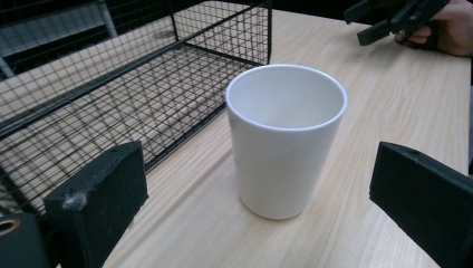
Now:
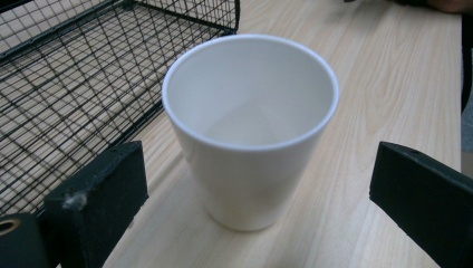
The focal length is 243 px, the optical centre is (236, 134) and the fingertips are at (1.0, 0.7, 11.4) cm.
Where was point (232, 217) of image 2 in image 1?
[264, 205]
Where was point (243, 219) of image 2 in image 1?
[273, 208]
